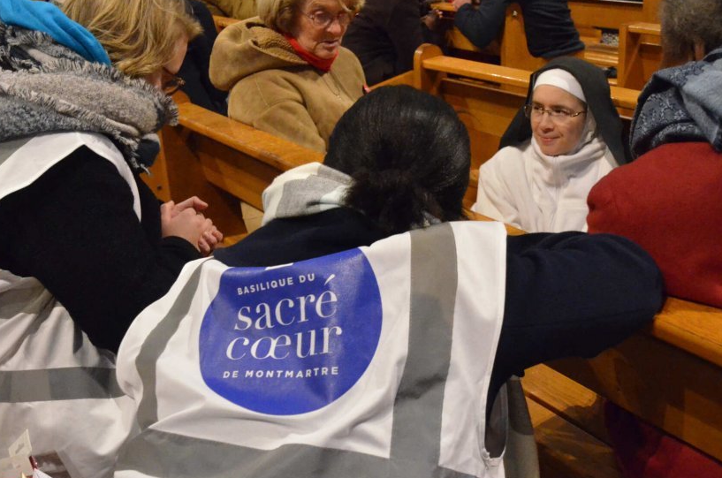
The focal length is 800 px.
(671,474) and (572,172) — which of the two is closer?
(671,474)

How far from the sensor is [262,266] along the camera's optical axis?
1.25 metres

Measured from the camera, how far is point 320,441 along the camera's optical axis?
42.7 inches

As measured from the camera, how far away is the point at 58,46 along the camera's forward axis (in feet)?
5.37

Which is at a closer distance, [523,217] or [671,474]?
[671,474]

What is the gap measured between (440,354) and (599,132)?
1596 millimetres

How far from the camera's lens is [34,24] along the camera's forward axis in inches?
63.9

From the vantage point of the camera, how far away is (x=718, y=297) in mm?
1322

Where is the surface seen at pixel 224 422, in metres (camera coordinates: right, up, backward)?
(-0.19, -0.26, -1.14)

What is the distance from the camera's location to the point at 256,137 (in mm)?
2518

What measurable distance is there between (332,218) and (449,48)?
14.3 ft

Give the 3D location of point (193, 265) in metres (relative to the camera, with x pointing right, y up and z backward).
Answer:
(-0.26, -0.04, -1.27)

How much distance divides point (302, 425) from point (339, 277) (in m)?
0.21

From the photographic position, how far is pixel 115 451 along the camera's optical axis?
5.38 feet

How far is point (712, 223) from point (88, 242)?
1.10 meters

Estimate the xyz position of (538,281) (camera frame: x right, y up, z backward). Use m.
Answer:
(0.26, -0.06, -1.17)

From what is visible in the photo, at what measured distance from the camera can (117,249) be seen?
4.99ft

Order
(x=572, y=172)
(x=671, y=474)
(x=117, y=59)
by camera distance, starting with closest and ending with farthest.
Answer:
(x=671, y=474), (x=117, y=59), (x=572, y=172)

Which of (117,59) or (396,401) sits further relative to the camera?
(117,59)

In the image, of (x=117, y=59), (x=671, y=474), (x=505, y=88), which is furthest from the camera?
(x=505, y=88)

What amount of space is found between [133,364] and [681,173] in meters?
0.94

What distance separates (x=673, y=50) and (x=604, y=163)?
0.89 metres

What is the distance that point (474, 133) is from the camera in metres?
3.74
